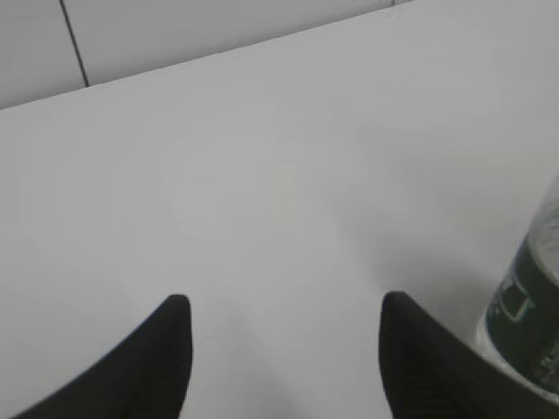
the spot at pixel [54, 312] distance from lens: 30 cm
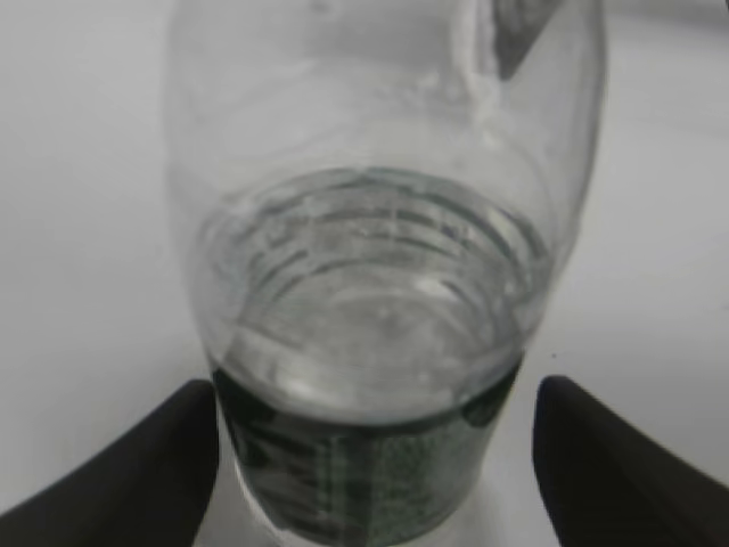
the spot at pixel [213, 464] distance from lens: 11 cm
